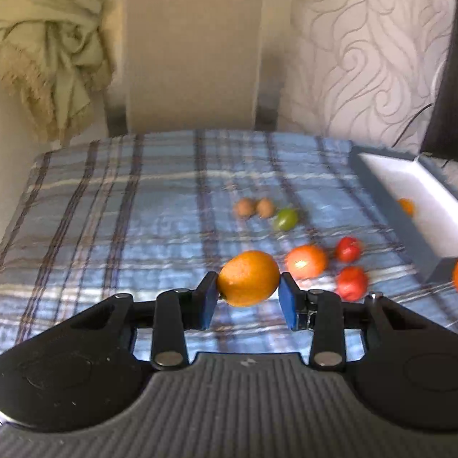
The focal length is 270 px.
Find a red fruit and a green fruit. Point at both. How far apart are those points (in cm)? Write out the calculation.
Red fruit: at (353, 279), depth ≈ 23.7 cm
Green fruit: at (286, 218), depth ≈ 31.6 cm
Offset across the image ≈ 7.9 cm
Depth offset = 31.6 − 23.7 = 7.9 cm
Straight-line distance = √(offset across the image² + depth offset²) = √(7.9² + 7.9²) = 11.2 cm
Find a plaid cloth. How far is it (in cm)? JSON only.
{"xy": [133, 215], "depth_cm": 31.9}
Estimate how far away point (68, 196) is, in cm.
33.9
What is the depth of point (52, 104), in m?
0.352
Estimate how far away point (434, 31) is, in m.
0.497
